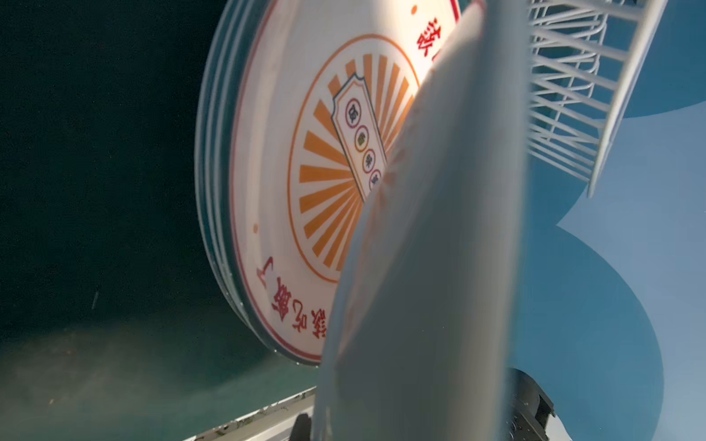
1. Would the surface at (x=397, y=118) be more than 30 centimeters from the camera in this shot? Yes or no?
no
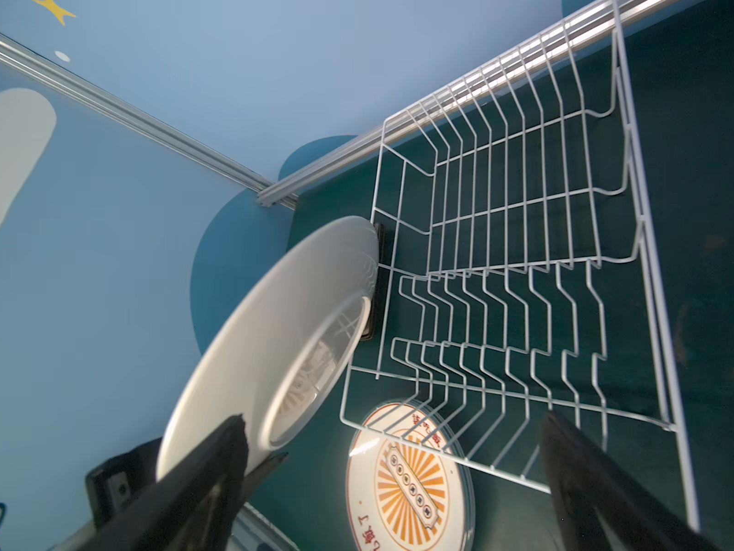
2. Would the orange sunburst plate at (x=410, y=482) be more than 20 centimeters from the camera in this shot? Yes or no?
yes
